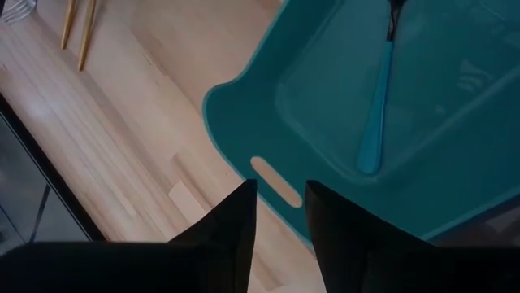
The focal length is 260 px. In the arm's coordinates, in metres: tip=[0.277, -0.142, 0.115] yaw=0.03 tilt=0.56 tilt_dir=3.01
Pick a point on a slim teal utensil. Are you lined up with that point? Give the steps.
Slim teal utensil: pixel (375, 122)
Where the gripper would land: (355, 139)
Gap right in the picture ≈ 0.014 m
Gap up in the picture ≈ 0.016 m
Picture right, in the arm's axes = (cos(yaw), sin(yaw)) = (cos(0.03), sin(0.03)) = (1.000, 0.030)
Picture up, in the arm's axes = (-sin(yaw), cos(yaw)) = (-0.030, 1.000)
Move = gap right × picture right + gap up × picture up = 0.014 × (1.000, 0.030) + 0.016 × (-0.030, 1.000) = (0.014, 0.016) m
New position = tip + move = (0.277, -0.142) + (0.014, 0.016) = (0.291, -0.126) m
Distance to move = √(0.014² + 0.016²) = 0.021 m
Lined up (within 0.02 m)? 0.021 ≥ 0.02, so no
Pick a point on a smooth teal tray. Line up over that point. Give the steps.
Smooth teal tray: pixel (243, 106)
Where the gripper would land: (355, 139)
Gap right in the picture ≈ -0.070 m
Gap up in the picture ≈ 0.027 m
Picture right, in the arm's axes = (cos(yaw), sin(yaw)) = (cos(0.03), sin(0.03)) = (1.000, 0.030)
Picture up, in the arm's axes = (-sin(yaw), cos(yaw)) = (-0.030, 1.000)
Move = gap right × picture right + gap up × picture up = -0.070 × (1.000, 0.030) + 0.027 × (-0.030, 1.000) = (-0.071, 0.025) m
New position = tip + move = (0.277, -0.142) + (-0.071, 0.025) = (0.206, -0.117) m
Distance to move = √((-0.071)² + 0.025²) = 0.075 m
Lined up already (within 0.02 m)? 0.075 ≥ 0.02, so no
